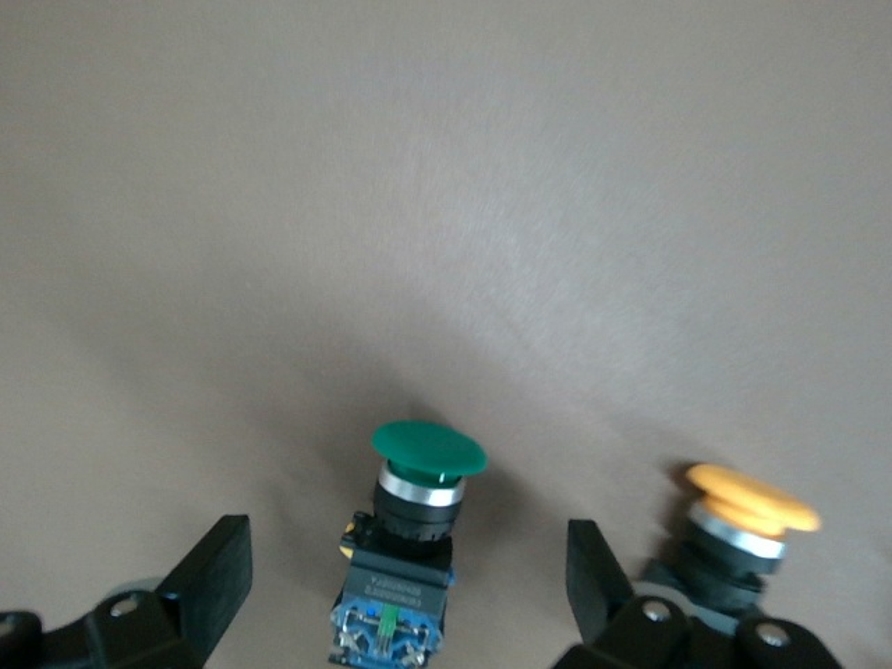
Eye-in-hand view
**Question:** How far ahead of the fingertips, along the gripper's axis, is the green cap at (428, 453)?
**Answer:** 1.3 centimetres

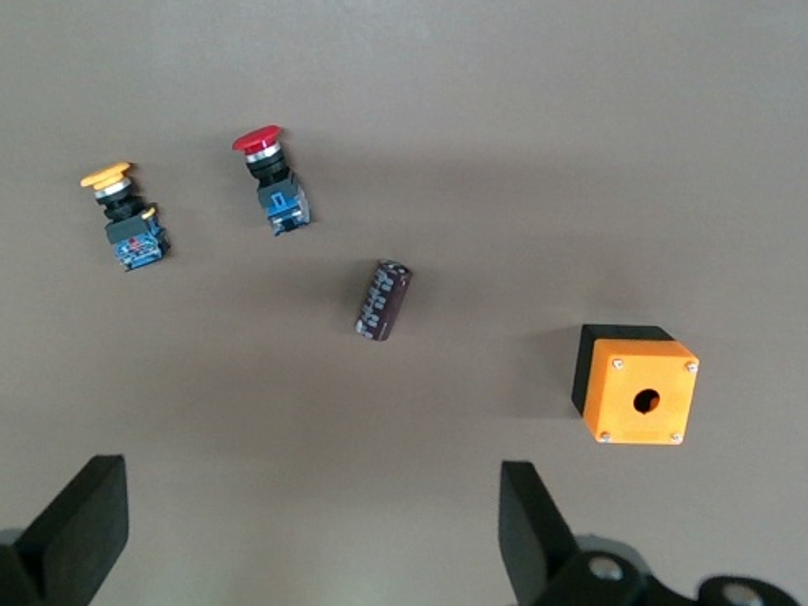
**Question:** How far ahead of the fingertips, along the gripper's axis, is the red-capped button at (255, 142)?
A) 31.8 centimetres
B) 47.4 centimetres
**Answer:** A

